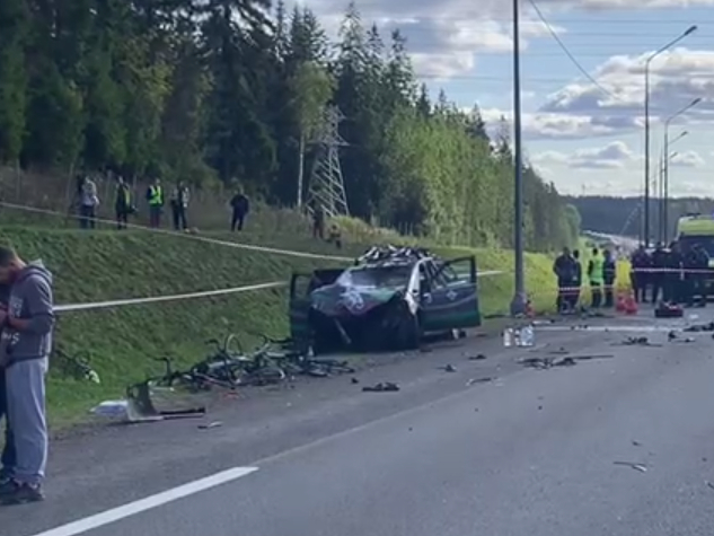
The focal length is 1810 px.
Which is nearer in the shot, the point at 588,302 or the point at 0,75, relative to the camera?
the point at 588,302

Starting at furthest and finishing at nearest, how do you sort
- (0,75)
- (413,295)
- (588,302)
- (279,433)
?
(0,75), (588,302), (413,295), (279,433)

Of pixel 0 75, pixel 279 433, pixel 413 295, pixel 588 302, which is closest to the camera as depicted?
pixel 279 433

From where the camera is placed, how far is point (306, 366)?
24.4 metres

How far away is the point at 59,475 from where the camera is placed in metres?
13.7

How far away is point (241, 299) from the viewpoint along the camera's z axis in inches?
1532

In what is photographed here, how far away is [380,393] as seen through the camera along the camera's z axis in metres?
20.9

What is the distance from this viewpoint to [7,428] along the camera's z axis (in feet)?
40.5

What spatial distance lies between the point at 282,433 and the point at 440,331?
14.7m

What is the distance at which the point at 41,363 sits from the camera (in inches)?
485

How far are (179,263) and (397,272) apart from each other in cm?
999

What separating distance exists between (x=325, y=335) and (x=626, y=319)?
11888 millimetres

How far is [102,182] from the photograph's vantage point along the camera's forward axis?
5444 cm

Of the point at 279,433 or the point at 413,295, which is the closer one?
the point at 279,433

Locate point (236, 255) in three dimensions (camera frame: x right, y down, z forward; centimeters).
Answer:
(-286, -31, 4357)

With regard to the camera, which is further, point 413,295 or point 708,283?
point 708,283

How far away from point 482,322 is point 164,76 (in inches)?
1488

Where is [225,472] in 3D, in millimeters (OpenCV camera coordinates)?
(-974, 1514, 13677)

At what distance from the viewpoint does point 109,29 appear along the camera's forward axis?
202 feet

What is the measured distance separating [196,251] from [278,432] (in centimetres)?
2484

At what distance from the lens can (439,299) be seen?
31079 mm

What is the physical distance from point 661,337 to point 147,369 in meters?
8.88

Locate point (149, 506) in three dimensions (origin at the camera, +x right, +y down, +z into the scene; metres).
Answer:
(-1.34, 1.54, 11.96)
